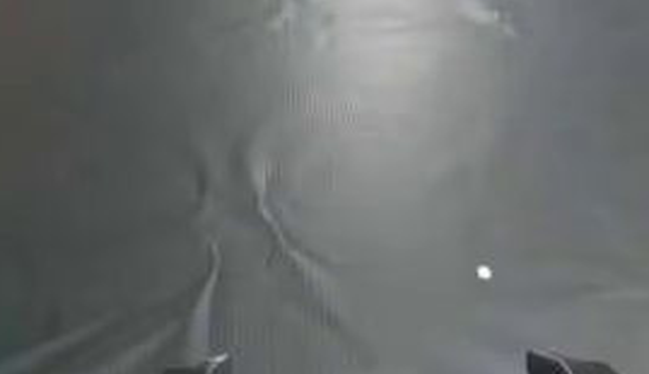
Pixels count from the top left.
Am I right that the point at [476, 191] is closer to the camera than the point at [367, 365], or not? Yes or no?
Answer: no
From the camera, how far is the point at [150, 143], in cm? A rough figure will do.
Answer: ~41 centimeters
depth from camera for the point at [242, 158]
Give it in cm. A rough figure will do.
Answer: ~40 centimeters
please estimate depth for the point at [242, 131]
Give it in cm. A rough figure will do.
Answer: ~42 centimeters
Say which is more distant from the camera: the point at [476, 160] or the point at [459, 264].
Answer: the point at [476, 160]
How far would I have to move to get from the point at [150, 143] to the point at [242, 158] in a straight line, in cm? A rough figure will do.
Answer: ~5 centimeters
Measure the point at [476, 160] to the point at [476, 191], straight line. Give it in cm. A rough figure will do.
Answer: ~3 centimeters
